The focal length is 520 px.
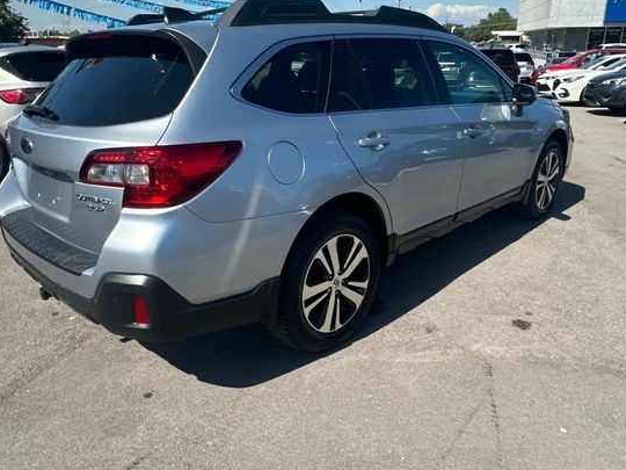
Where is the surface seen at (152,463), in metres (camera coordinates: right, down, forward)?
(-0.69, 0.99, 2.27)

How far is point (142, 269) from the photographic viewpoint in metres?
2.17

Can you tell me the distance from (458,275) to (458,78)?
60.3 inches

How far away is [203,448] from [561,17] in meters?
60.4

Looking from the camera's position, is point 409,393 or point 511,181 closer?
point 409,393

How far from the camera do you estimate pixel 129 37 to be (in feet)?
8.48

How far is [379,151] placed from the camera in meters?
3.00

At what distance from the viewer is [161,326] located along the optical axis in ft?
7.49

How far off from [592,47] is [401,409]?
190 ft

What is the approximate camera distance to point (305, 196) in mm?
2553

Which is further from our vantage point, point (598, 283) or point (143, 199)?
point (598, 283)

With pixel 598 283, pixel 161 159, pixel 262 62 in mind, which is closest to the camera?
pixel 161 159

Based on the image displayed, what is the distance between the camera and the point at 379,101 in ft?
10.3

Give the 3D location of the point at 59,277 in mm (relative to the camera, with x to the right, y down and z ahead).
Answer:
(-1207, 203, 2476)

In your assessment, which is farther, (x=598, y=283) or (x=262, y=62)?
(x=598, y=283)

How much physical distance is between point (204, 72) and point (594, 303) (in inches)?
119

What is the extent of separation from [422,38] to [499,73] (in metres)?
1.11

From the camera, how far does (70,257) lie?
247 centimetres

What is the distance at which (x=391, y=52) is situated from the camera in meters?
3.35

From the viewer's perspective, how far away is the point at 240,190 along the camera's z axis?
2.29 meters

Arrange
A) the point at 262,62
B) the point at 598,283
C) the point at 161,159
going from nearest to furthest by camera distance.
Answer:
the point at 161,159, the point at 262,62, the point at 598,283

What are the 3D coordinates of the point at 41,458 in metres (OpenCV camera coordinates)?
(-1.19, 0.97, 2.29)

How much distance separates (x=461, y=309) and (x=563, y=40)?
5993 centimetres
